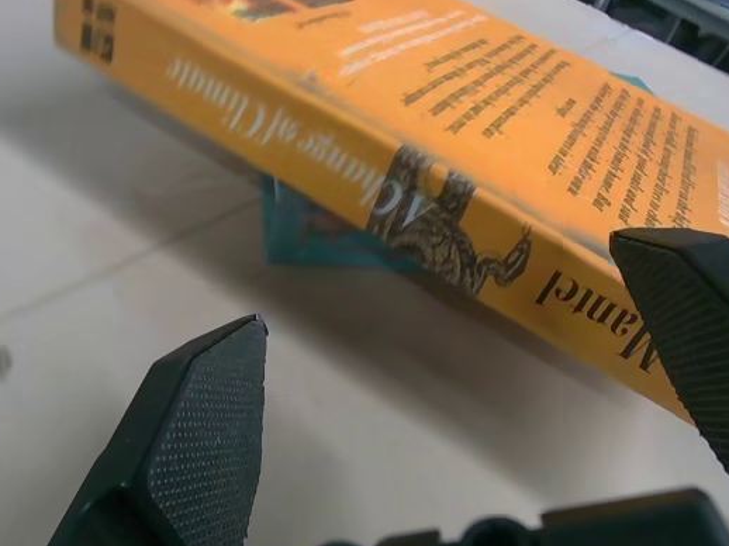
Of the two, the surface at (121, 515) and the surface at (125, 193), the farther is the surface at (125, 193).
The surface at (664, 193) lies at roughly 16.8 centimeters from the camera.
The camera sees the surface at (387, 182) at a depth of 14.1 centimeters.
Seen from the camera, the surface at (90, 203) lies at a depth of 18.9 centimeters.
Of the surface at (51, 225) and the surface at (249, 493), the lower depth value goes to the surface at (249, 493).
